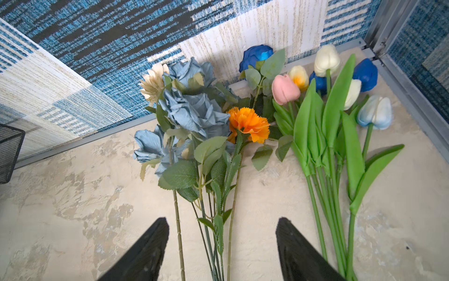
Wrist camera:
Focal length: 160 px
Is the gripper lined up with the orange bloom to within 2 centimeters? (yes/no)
no

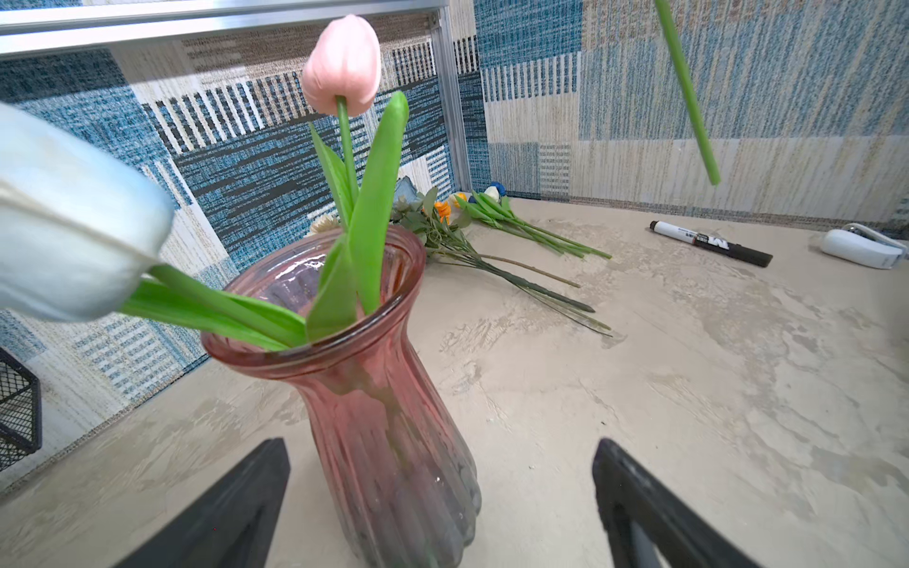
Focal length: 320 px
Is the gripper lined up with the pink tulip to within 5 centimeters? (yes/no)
no

